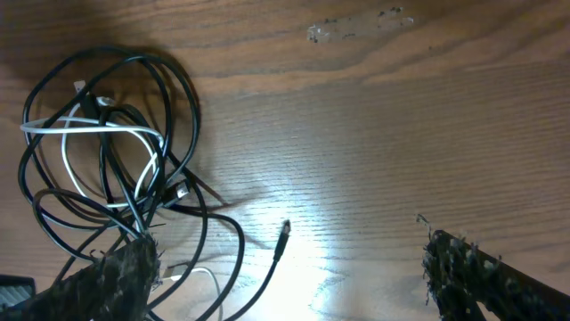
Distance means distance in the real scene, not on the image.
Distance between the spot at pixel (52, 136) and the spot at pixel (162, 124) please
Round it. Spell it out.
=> Twelve centimetres
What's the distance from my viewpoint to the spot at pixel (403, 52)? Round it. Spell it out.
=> Twenty-three centimetres
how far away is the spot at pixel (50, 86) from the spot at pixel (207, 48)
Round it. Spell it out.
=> Seventeen centimetres
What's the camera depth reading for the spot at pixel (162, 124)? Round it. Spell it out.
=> Twenty-seven centimetres
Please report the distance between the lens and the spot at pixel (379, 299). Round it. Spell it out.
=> Twenty-eight centimetres
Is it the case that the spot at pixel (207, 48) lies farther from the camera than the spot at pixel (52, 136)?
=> No
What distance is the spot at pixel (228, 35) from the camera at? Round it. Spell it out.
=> Twenty-four centimetres
